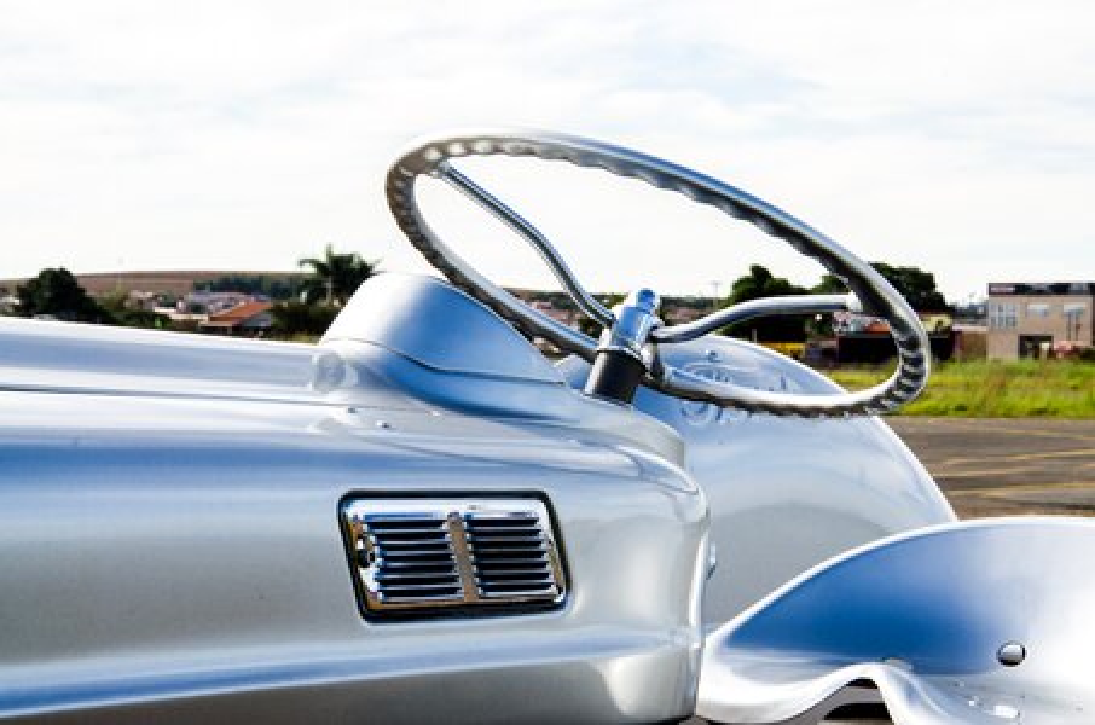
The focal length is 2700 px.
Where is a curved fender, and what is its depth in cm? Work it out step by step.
Location: (781, 472)
Opposite edges: (564, 361), (888, 535)
Size in pixels = √((888 - 564)² + (535 - 361)²) = 368 px
Real size ≈ 35.1 cm
Distance from the camera = focal length × real size / size in pixels = 2700 × 35.1 / 368 = 257.5 cm
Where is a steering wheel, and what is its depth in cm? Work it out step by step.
Location: (644, 305)
Opposite edges: (387, 175), (924, 373)
Size in pixels = √((924 - 387)² + (373 - 175)²) = 572 px
Real size ≈ 45.8 cm
Distance from the camera = focal length × real size / size in pixels = 2700 × 45.8 / 572 = 216.2 cm
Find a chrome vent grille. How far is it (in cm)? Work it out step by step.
Location: (453, 554)
Opposite edges: (351, 549), (559, 559)
Size in pixels = √((559 - 351)² + (559 - 549)²) = 208 px
Real size ≈ 13.4 cm
Distance from the camera = focal length × real size / size in pixels = 2700 × 13.4 / 208 = 173.9 cm
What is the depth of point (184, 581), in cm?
163.7
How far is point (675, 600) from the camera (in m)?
1.86
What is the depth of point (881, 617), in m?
2.34
